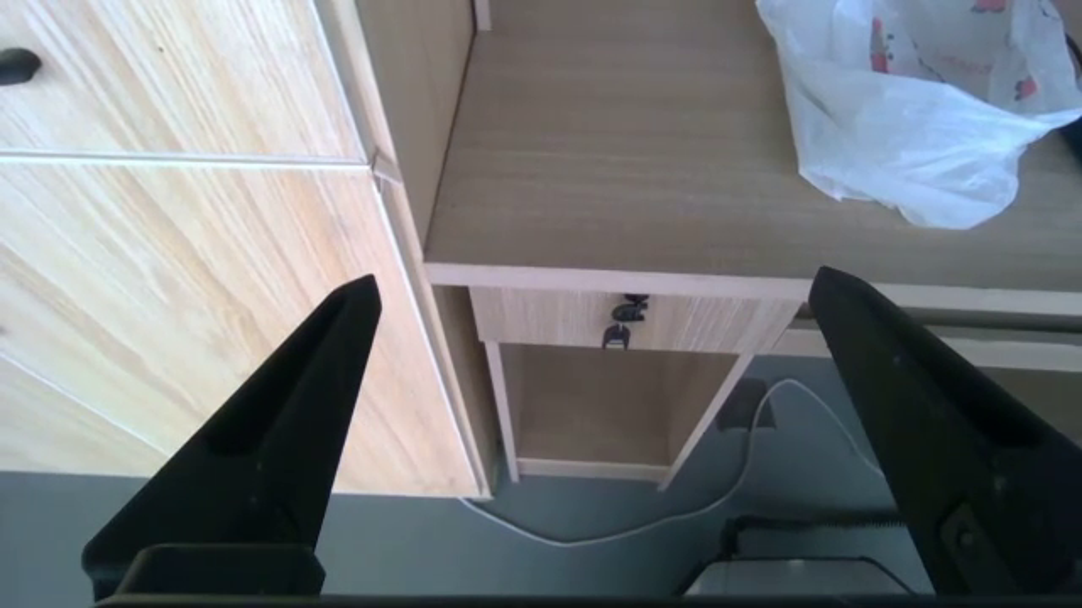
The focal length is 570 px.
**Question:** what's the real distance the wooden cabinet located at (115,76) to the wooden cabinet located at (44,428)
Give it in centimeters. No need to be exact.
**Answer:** My estimate is 72 cm.

